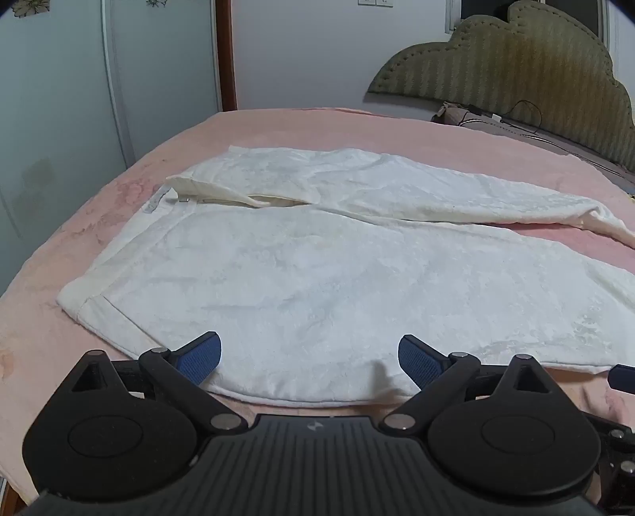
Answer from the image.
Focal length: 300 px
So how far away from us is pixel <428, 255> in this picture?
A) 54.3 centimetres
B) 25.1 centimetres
B)

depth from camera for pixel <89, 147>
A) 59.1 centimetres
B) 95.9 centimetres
A)

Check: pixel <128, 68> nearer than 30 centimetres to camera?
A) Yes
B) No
B)

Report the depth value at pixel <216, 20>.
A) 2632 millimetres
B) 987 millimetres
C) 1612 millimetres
B)

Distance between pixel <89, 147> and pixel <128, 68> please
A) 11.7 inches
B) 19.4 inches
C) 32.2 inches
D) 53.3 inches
A)

